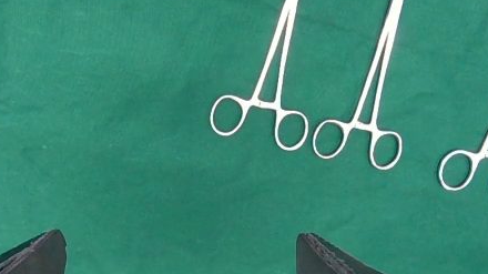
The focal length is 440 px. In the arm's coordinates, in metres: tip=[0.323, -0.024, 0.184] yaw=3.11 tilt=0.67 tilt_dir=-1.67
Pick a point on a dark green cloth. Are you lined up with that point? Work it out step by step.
Dark green cloth: at (39, 68)
Where the gripper would land if lowered vertically: (179, 163)
Gap right in the picture ≈ -0.094 m
Gap up in the picture ≈ 0.065 m
Picture right, in the arm's axes = (cos(yaw), sin(yaw)) = (cos(3.11), sin(3.11)) = (-1.000, 0.032)
Picture up, in the arm's axes = (-sin(yaw), cos(yaw)) = (-0.032, -1.000)
Move = gap right × picture right + gap up × picture up = -0.094 × (-1.000, 0.032) + 0.065 × (-0.032, -1.000) = (0.092, -0.068) m
Goal = tip + move = (0.323, -0.024) + (0.092, -0.068) = (0.415, -0.092) m
Length of the move = √(0.092² + (-0.068)²) = 0.114 m
Lined up (within 0.02 m)? 0.114 ≥ 0.02, so no
